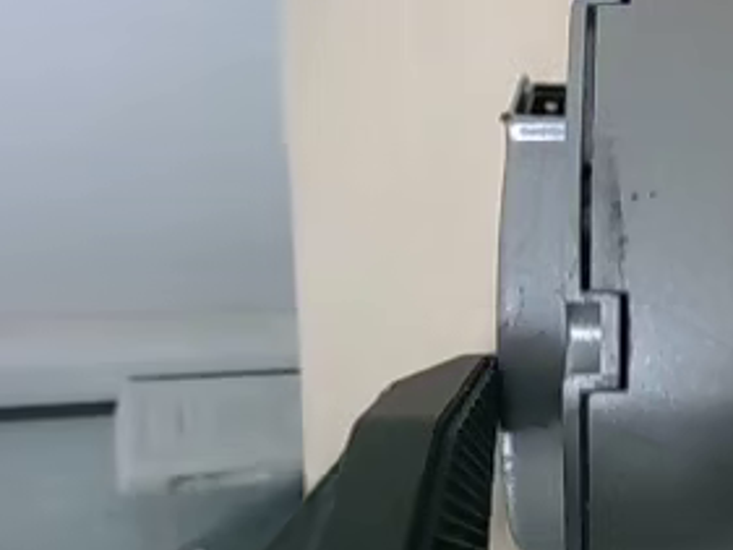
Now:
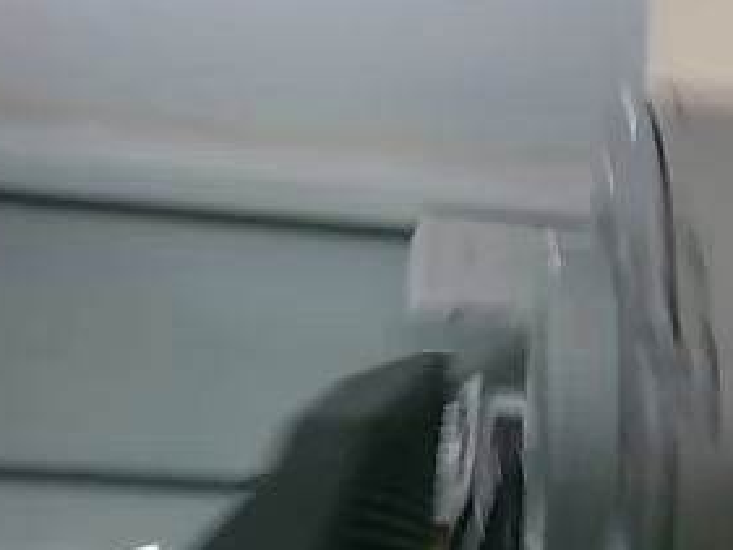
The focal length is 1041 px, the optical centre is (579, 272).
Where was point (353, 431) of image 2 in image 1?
on the gripper
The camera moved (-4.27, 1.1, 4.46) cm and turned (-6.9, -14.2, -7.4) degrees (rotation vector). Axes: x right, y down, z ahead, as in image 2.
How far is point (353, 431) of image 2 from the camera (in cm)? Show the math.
Same point in image 1: it moves with the camera, so can't triangulate
Depth by eye ~ 8.0 cm
